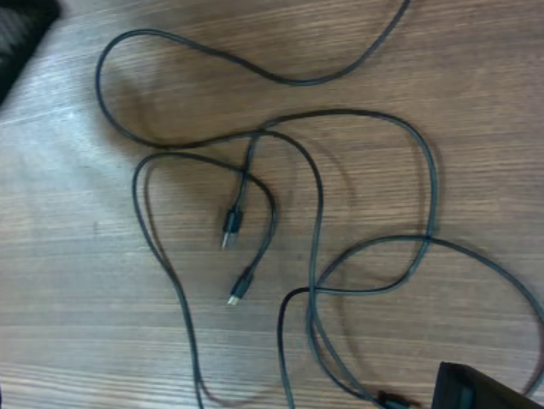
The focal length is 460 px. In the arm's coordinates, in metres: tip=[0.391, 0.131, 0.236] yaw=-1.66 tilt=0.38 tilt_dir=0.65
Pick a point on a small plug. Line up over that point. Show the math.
Small plug: at (236, 216)
Where the gripper would land: (315, 218)
Error right in the image ≈ -0.058 m
Error up in the image ≈ 0.000 m
Image right, in the arm's axes = (cos(yaw), sin(yaw)) = (cos(-1.66), sin(-1.66)) = (-0.089, -0.996)
Image up, in the arm's axes = (-sin(yaw), cos(yaw)) = (0.996, -0.089)
Move = error right × image right + error up × image up = -0.058 × (-0.089, -0.996) + 0.000 × (0.996, -0.089) = (0.005, 0.058) m
Goal = tip + move = (0.391, 0.131) + (0.005, 0.058) = (0.396, 0.189) m
Distance to move = √(0.005² + 0.058²) = 0.058 m
Lined up before moving (within 0.02 m)? 0.058 ≥ 0.02, so no
